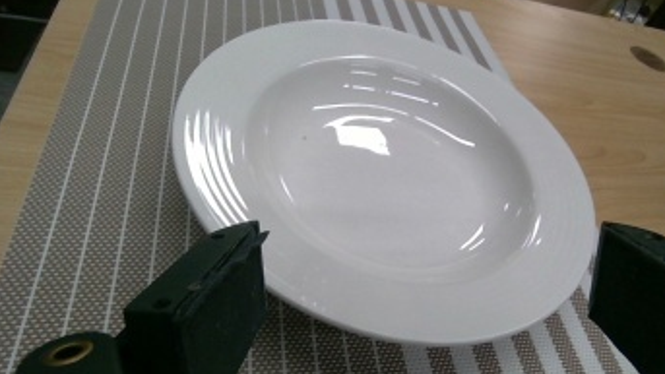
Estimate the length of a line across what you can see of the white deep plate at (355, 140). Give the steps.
Physical size ~ 19.6 cm
Edges: (187, 85), (577, 280)
Size in pixels = sqrt((577 - 187)**2 + (280 - 85)**2) = 436 px
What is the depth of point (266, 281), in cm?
14.4
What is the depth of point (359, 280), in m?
0.162
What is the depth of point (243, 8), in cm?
30.5
